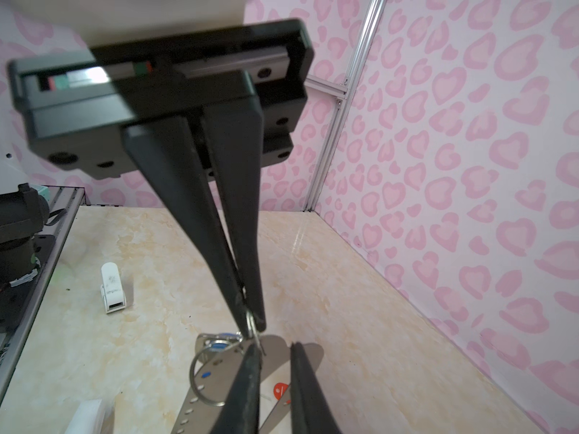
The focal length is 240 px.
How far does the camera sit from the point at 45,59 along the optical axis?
2.76 inches

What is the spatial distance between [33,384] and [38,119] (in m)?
0.358

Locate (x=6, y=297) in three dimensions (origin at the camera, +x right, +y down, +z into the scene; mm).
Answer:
(-401, 106, 318)

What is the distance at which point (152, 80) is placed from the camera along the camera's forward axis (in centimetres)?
7.6

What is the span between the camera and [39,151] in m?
0.069

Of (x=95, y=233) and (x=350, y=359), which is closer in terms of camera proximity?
(x=350, y=359)

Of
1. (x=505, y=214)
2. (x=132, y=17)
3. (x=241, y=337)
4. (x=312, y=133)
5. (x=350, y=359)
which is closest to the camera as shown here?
(x=132, y=17)

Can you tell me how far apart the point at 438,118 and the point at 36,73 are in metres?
0.713

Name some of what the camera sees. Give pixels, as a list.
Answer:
- red tag (280,391)
- flat grey metal plate (190,398)

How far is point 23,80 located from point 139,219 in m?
0.583

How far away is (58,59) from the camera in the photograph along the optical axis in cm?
7.1

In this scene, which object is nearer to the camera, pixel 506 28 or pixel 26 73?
pixel 26 73

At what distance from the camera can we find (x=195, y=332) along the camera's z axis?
37.4 centimetres

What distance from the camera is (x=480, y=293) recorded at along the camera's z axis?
52.7 cm

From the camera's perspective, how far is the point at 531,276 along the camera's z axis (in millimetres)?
466

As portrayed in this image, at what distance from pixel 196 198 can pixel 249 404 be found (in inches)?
2.33

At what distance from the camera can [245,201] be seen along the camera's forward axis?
0.282 ft

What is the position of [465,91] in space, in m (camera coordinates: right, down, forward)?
(0.385, -0.259, 0.562)
